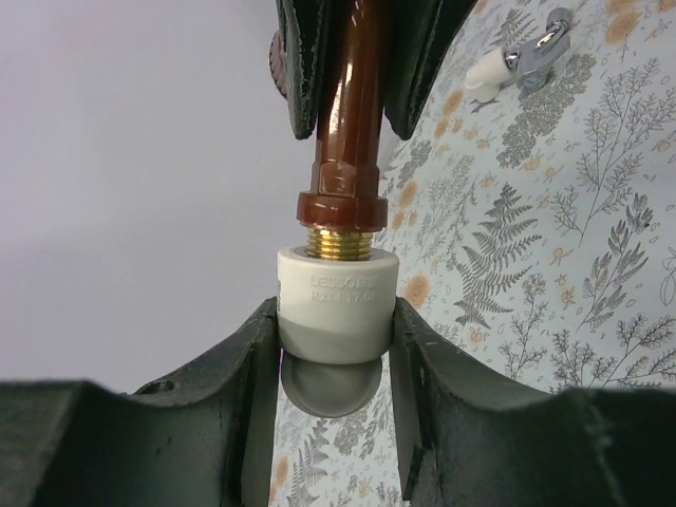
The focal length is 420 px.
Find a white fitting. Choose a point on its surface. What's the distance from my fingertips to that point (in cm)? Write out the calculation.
Where the fingertips would meet: at (338, 309), depth: about 14.9 cm
White fitting: at (334, 303), depth: about 11.9 cm
Forward = object depth - fingertip depth = 11.9 - 14.9 = -3.0 cm
Right of the fingertips: about -0.1 cm
Down from the fingertips: about -0.6 cm
Total distance = sqrt(forward^2 + right^2 + down^2) = sqrt((-3.0)^2 + (-0.1)^2 + (-0.6)^2) = 3.1 cm
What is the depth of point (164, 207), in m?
0.616
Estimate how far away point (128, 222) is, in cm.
60.3
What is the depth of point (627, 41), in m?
0.369
